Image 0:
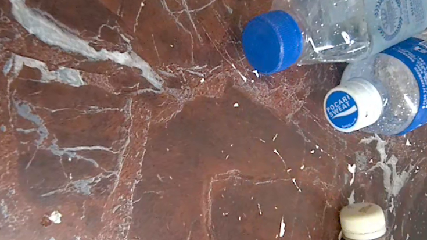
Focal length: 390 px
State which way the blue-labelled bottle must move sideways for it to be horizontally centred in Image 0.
left

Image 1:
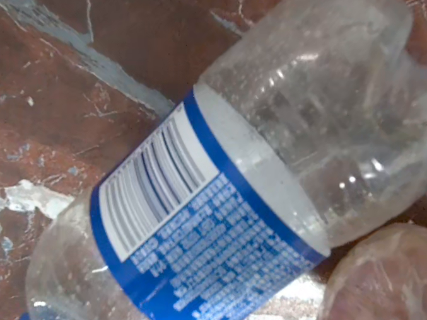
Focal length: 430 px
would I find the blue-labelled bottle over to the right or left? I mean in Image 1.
right

